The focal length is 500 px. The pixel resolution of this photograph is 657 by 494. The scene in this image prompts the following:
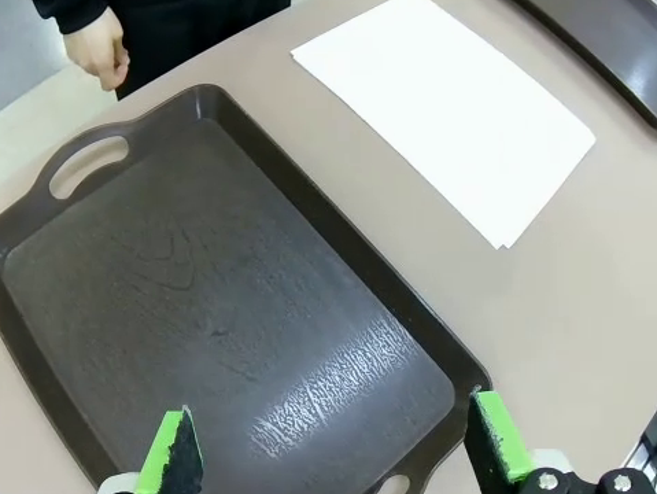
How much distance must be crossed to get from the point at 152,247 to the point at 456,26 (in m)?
0.442

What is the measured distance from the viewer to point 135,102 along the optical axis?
1.517 ft

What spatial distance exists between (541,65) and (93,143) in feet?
1.718

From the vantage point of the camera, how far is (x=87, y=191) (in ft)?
1.363

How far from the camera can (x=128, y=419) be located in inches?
13.71

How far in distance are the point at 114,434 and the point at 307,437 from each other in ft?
0.500

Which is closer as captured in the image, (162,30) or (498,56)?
(498,56)

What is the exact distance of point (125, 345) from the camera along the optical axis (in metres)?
0.370

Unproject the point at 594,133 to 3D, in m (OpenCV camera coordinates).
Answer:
(0.321, -0.136, 0.527)

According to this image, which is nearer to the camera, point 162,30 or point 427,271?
point 427,271

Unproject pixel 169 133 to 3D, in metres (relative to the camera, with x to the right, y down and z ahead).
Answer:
(-0.150, -0.108, 0.446)

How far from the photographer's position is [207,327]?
1.262ft

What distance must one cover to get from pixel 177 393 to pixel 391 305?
18.7 cm

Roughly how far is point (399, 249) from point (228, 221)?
152 millimetres

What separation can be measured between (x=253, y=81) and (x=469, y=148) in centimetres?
23.3

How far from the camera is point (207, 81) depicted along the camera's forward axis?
48.1cm

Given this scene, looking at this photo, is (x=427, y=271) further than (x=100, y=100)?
No

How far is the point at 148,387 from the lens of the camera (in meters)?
0.360

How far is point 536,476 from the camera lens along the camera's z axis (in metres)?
0.089

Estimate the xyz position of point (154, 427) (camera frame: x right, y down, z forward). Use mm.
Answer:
(-134, 139, 349)

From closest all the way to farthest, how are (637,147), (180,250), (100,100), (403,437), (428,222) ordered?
(403,437) → (180,250) → (428,222) → (637,147) → (100,100)

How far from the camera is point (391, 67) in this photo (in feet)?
1.698

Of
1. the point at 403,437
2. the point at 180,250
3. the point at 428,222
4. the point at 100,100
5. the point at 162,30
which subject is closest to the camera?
the point at 403,437
